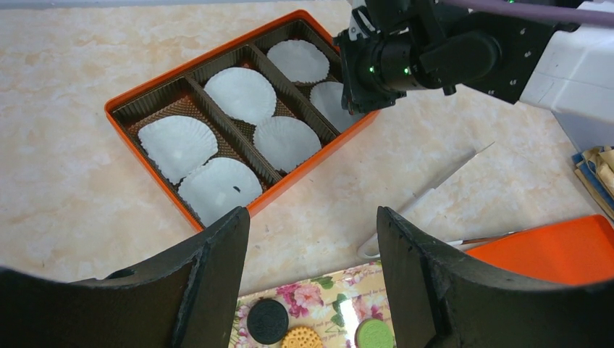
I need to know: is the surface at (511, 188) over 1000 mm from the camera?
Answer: No
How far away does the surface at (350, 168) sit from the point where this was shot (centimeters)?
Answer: 45.9
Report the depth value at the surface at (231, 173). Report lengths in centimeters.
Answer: 41.3
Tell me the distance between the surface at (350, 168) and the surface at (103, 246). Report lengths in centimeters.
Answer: 32.4
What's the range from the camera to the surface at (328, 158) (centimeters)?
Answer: 45.7
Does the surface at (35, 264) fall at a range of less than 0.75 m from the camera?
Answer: Yes
